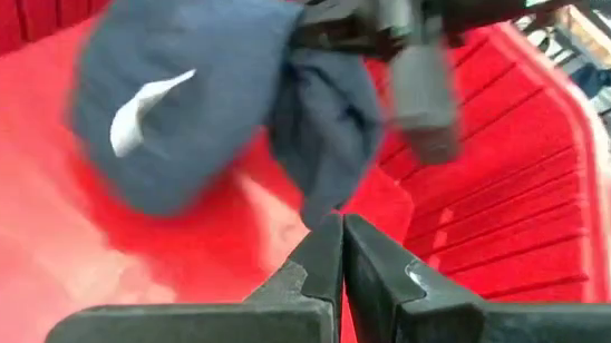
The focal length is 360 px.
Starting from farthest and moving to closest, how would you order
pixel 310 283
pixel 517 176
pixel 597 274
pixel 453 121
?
1. pixel 517 176
2. pixel 597 274
3. pixel 453 121
4. pixel 310 283

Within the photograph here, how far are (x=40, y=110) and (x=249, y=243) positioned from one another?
0.593 feet

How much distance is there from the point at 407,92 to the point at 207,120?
0.119 meters

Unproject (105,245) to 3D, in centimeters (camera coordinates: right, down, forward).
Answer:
(-13.5, 5.0, 24.3)

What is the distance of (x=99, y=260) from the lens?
0.238 m

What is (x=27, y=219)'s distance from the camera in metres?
0.225

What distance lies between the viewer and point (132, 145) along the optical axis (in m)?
0.219

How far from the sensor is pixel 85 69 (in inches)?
8.96

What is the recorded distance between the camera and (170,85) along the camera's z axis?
21.4cm

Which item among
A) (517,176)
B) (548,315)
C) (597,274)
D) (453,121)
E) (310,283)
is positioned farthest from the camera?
(517,176)

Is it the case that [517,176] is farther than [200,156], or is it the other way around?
[517,176]

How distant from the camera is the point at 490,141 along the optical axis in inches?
12.82

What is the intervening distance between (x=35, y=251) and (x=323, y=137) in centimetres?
19.1

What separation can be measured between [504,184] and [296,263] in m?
0.293

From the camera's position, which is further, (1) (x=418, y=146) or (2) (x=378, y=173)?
(2) (x=378, y=173)

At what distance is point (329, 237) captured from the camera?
8.7 centimetres

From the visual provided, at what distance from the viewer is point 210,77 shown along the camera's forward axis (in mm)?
211

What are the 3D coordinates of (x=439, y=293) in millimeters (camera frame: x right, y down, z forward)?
(22, 20, 60)

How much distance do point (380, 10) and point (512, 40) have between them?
16.5 centimetres

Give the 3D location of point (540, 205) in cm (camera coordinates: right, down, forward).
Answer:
(17.4, 2.5, 26.4)

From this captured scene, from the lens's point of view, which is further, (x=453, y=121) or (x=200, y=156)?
(x=200, y=156)

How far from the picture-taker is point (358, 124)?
22.1 cm

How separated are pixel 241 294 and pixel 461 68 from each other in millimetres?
258
